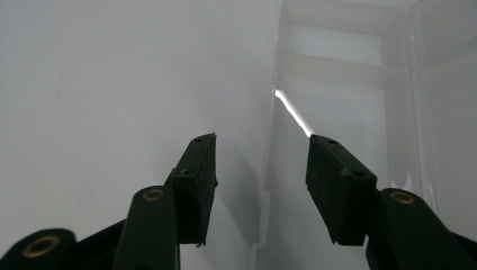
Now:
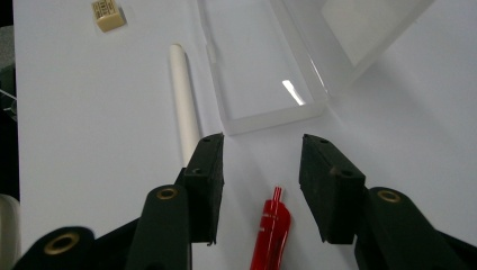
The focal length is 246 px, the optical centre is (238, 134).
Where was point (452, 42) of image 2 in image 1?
[334, 82]
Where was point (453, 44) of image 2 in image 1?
[335, 85]
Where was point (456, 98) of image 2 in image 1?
hidden
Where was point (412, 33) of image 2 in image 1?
[288, 69]
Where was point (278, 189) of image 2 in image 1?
moved
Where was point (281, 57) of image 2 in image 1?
[109, 126]
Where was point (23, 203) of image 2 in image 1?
out of view
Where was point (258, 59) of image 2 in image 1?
[75, 131]
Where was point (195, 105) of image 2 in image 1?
out of view
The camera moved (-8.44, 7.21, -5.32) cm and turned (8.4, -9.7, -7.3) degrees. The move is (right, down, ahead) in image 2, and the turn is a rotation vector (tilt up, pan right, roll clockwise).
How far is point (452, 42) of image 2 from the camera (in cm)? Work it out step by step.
In image 1: (334, 82)
Lens distortion: small
Without the rotation = (334, 82) rotated by (-8.4, 9.7, 7.3) degrees = (388, 132)
Shift in y = 132 − 42 = 90 px
Pixels from centre = 132 − 134 = -2 px
Depth = (focal length × move down − pixels from centre × move ahead) / shift = (246 × 7.21 − (-2) × (-5.32)) / 90 = (1773.66 − 10.64) / 90 = 1763.02 / 90 = 19.6 cm
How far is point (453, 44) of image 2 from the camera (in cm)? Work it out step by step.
In image 1: (335, 85)
Lens distortion: small
Without the rotation = (335, 85) rotated by (-8.4, 9.7, 7.3) degrees = (389, 135)
Shift in y = 135 − 44 = 91 px
Pixels from centre = 135 − 134 = 1 px
Depth = (focal length × move down − pixels from centre × move ahead) / shift = (246 × 7.21 − 1 × (-5.32)) / 91 = (1773.66 − (-5.32)) / 91 = 1778.98 / 91 = 19.5 cm
